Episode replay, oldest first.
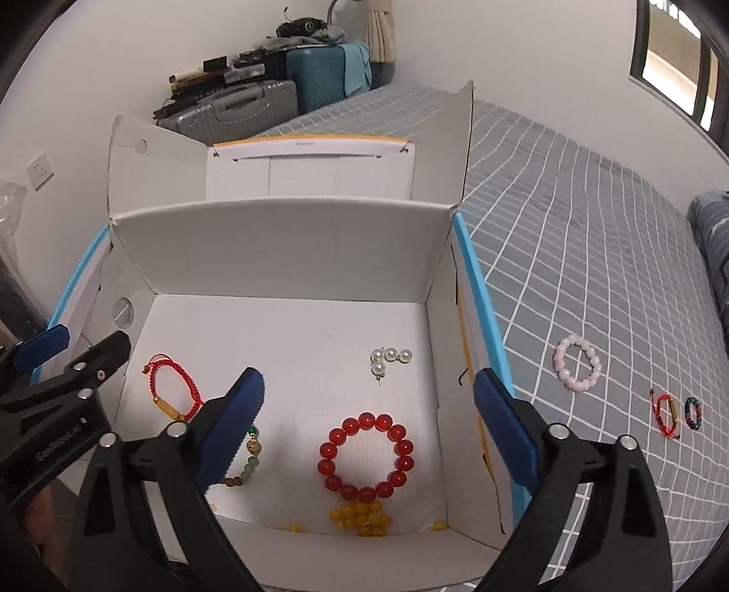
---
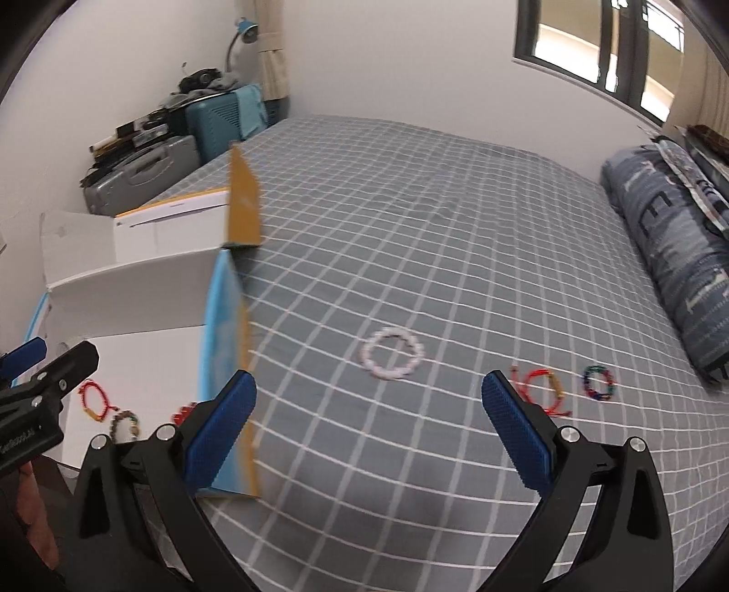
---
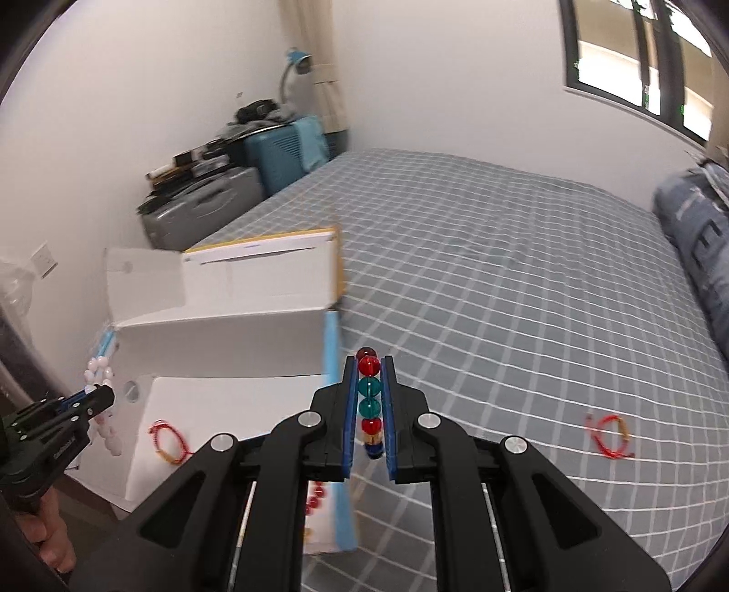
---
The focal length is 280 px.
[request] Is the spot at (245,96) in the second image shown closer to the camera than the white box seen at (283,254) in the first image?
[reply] No
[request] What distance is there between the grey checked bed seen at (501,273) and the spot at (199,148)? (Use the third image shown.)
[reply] 44.2 inches
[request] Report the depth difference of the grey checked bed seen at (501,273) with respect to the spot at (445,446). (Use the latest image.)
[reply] 18.6 inches
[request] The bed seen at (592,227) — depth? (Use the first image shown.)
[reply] 18.4 inches
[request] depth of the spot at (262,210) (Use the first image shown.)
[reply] 7.9 inches
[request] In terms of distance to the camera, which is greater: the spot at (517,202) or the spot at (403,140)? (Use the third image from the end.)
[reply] The spot at (517,202)
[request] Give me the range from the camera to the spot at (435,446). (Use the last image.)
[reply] 2.5 inches
